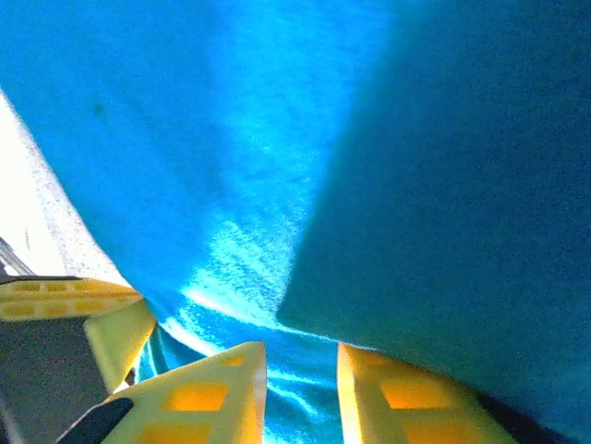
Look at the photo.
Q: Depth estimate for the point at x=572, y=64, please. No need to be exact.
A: Around 5 cm
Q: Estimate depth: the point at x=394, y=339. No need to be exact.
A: Around 8 cm
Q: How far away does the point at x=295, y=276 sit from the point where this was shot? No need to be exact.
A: Around 9 cm
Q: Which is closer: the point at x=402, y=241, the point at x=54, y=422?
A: The point at x=402, y=241
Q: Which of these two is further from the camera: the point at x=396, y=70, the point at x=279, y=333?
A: The point at x=279, y=333
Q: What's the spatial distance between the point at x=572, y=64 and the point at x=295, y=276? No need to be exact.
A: Around 7 cm
